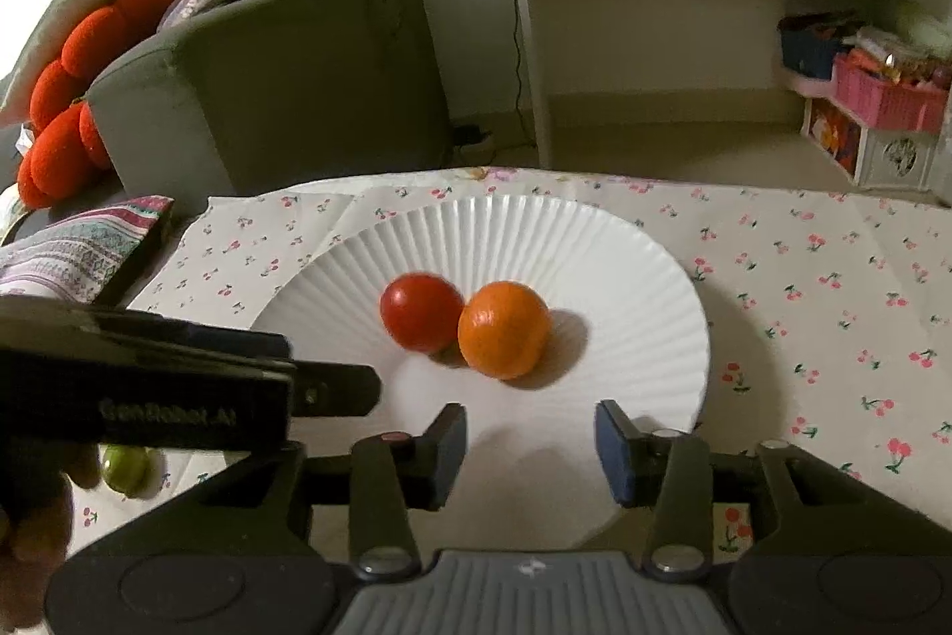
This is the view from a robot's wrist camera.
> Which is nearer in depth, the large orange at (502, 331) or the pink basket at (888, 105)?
the large orange
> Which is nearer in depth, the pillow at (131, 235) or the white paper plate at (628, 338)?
the white paper plate
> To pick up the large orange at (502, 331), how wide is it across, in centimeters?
approximately 3.6 cm
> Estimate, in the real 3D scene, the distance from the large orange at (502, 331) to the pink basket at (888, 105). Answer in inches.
approximately 40.0 in
